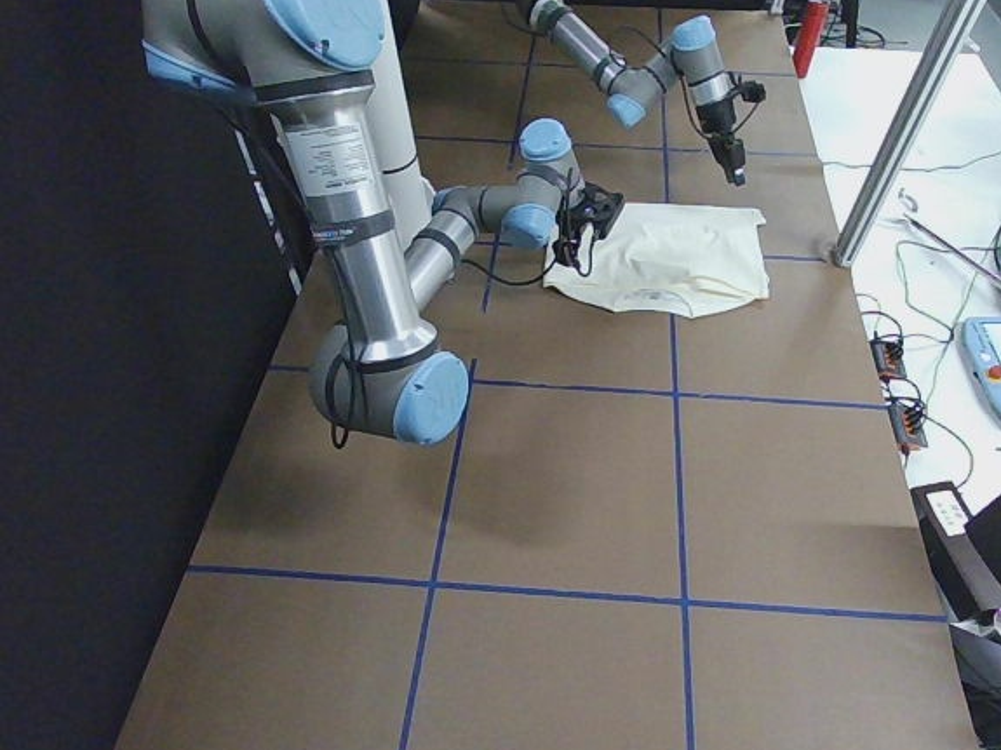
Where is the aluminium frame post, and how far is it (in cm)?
(933, 72), 107.3 cm
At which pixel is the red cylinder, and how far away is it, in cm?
(813, 23), 196.3 cm
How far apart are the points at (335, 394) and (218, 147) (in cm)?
60.8
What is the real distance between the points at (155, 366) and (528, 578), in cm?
66.2
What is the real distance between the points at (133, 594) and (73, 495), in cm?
22.1
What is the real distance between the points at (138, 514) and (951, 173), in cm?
210.0
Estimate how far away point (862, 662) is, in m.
0.95
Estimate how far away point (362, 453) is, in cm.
115.8
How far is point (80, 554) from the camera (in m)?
0.86
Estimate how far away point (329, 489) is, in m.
1.12
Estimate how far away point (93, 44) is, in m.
0.80
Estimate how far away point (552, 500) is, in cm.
110.3
